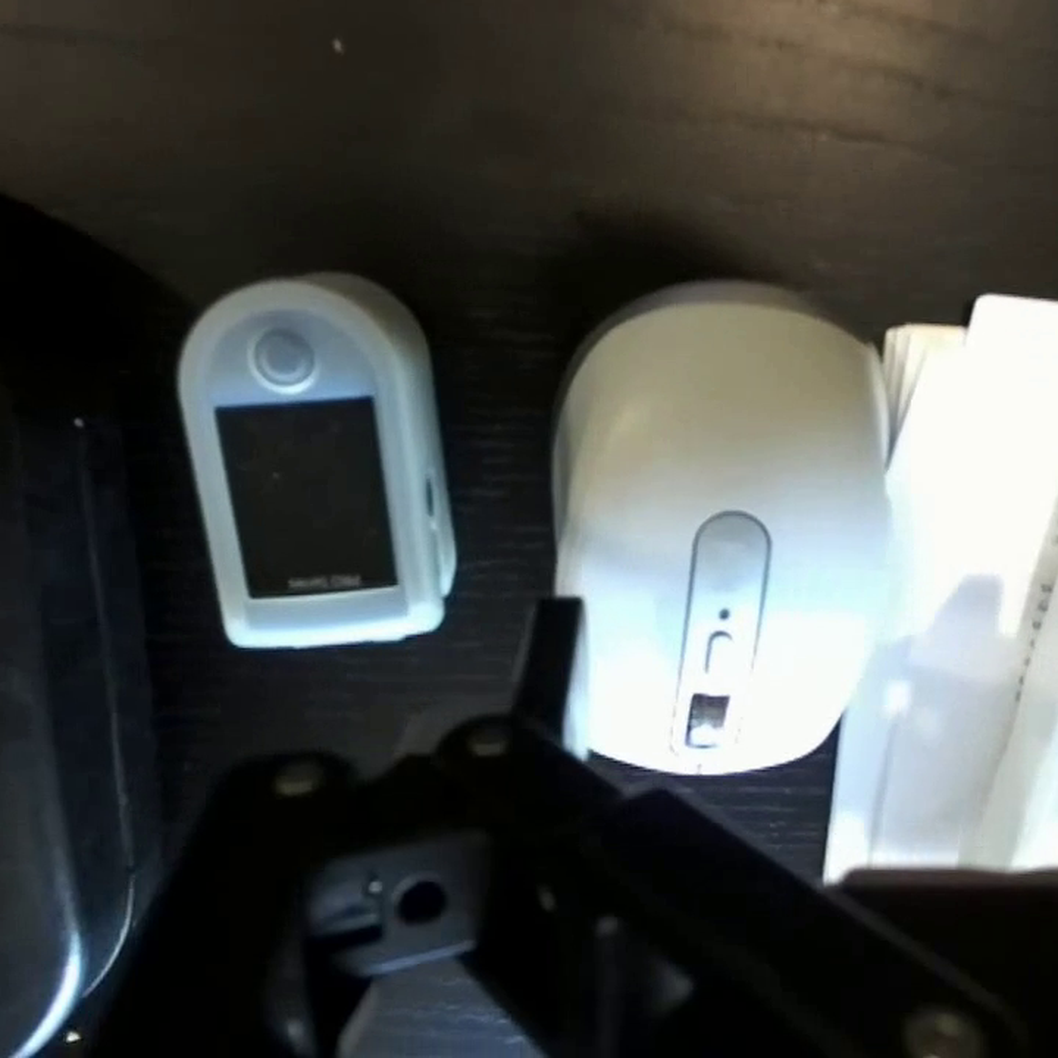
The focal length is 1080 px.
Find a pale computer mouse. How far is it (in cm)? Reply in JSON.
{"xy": [717, 445], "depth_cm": 17.6}
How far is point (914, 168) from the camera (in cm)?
19.6
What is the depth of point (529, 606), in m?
0.219
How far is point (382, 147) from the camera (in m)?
0.190
